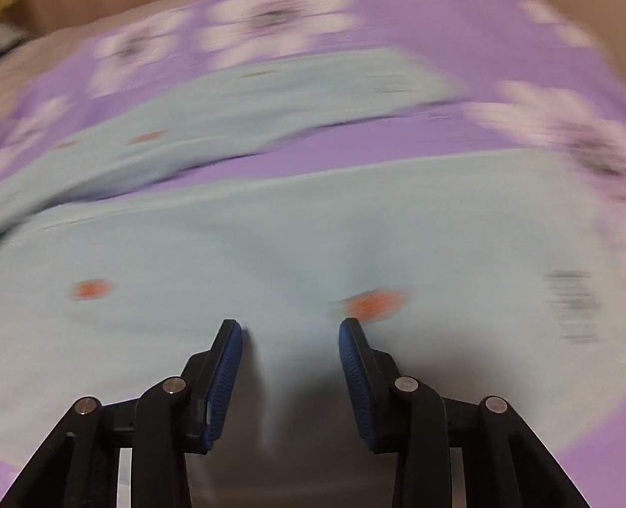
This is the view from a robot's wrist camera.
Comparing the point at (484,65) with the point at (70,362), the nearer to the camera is the point at (70,362).
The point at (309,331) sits 11.9cm from the camera.
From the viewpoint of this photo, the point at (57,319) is 12.3cm away.
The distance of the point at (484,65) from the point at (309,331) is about 31.3cm.
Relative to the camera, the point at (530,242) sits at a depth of 12.7cm.
